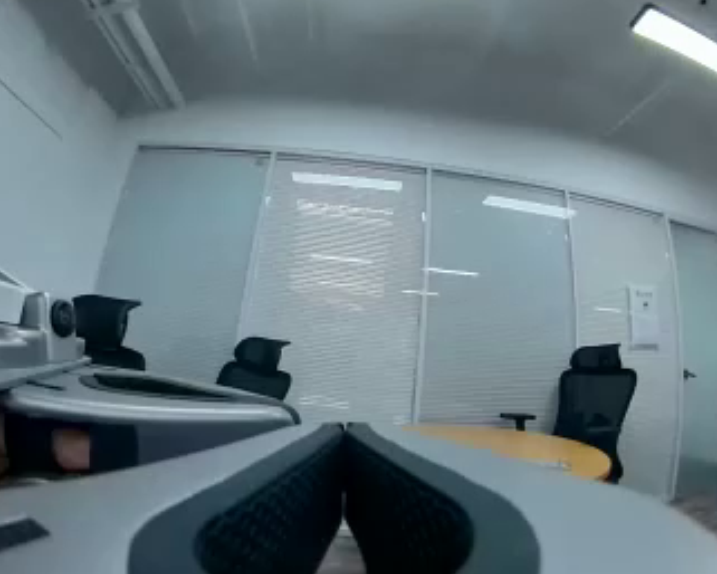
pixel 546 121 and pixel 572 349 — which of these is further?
pixel 546 121

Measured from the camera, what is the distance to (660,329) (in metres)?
2.073

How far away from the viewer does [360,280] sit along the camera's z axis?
6.683 ft

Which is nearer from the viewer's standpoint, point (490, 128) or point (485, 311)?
point (485, 311)

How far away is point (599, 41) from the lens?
1.986 m

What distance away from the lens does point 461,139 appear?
2.283 meters

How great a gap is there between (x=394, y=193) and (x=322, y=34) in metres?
1.544

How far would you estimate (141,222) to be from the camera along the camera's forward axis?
202.5 cm

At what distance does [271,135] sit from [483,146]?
61.40 inches

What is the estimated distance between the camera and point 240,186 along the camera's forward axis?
2110mm

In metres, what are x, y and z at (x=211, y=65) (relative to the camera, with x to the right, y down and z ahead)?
(-1.204, -1.797, 2.270)

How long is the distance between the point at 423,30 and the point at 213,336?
274.4 cm

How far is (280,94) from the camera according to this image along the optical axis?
7.423ft

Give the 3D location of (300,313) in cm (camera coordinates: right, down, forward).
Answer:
(-34.6, 16.2, 197.8)

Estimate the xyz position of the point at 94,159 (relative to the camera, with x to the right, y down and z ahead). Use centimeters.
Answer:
(-187.7, -88.4, 190.7)

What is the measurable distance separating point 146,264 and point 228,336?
0.758 metres

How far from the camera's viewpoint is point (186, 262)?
1.992 meters

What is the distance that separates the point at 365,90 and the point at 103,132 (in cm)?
199.8

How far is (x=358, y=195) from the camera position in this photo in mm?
2148

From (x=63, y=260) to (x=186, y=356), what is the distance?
1047 mm
